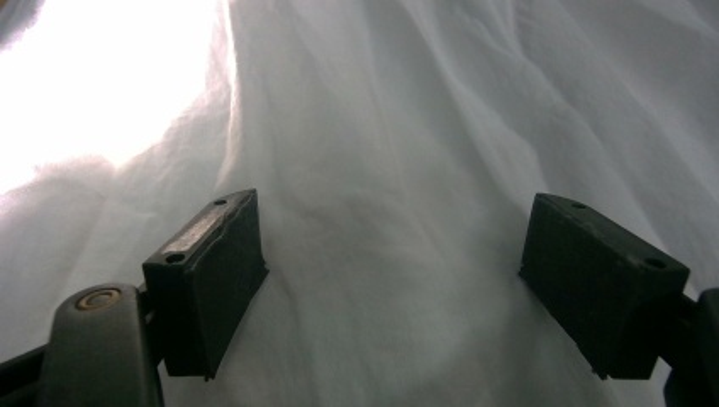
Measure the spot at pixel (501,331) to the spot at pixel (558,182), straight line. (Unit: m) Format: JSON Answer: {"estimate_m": 0.061}
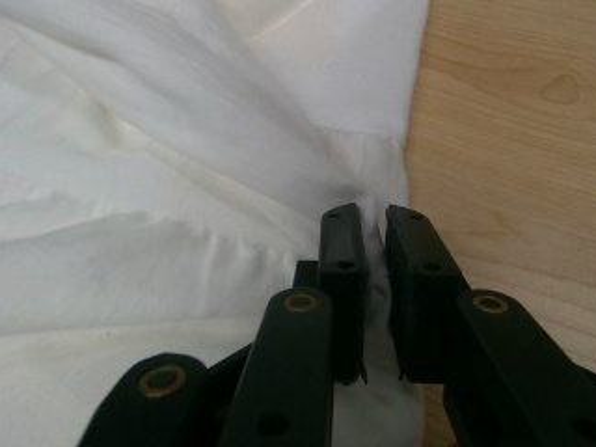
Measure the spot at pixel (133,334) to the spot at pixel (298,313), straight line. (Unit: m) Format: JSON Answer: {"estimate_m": 0.055}
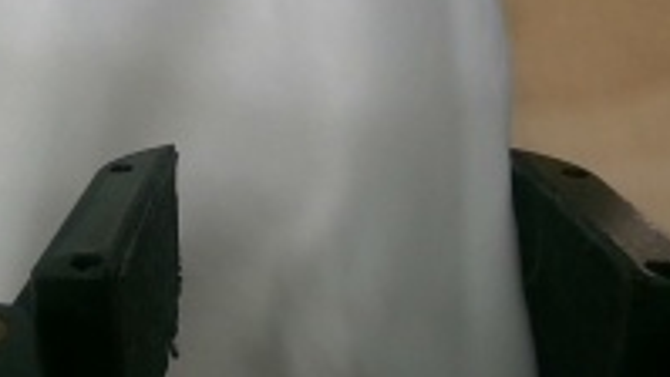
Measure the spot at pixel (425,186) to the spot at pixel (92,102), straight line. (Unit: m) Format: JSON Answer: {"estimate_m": 0.064}
